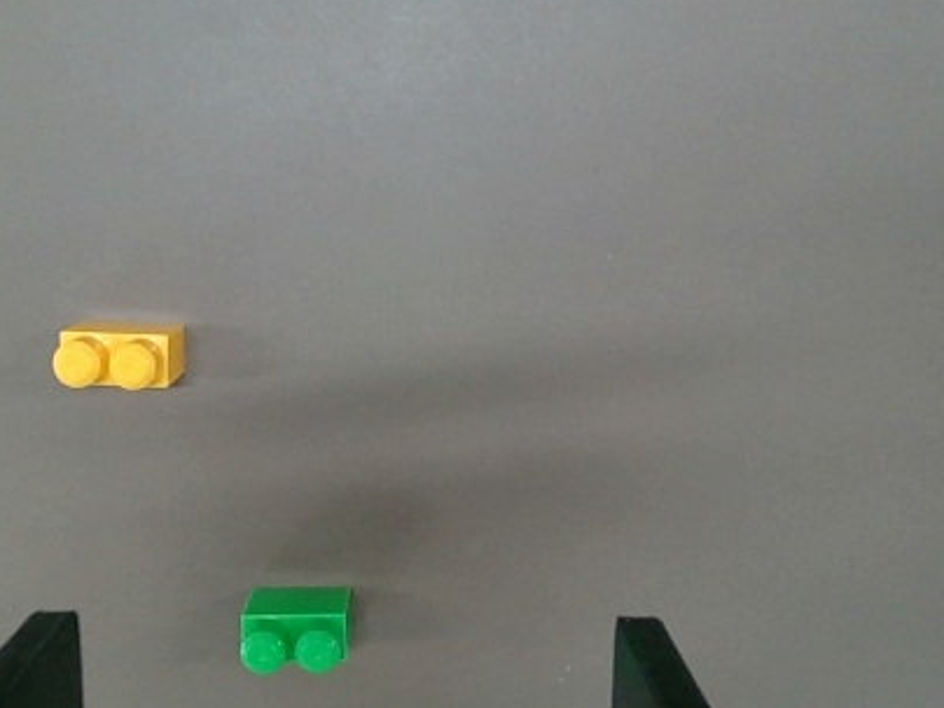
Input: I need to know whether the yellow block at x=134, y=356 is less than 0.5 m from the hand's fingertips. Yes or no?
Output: yes
